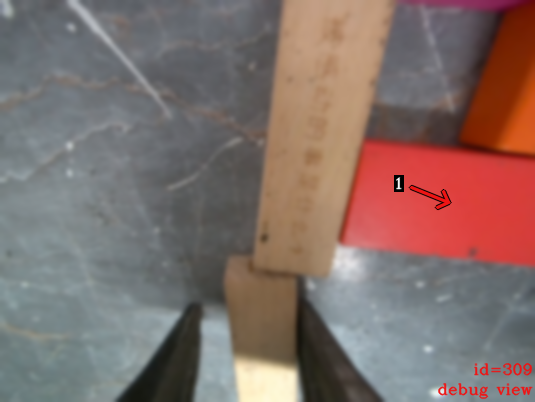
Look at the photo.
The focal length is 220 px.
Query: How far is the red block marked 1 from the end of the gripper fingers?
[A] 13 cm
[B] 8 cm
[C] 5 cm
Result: [B]
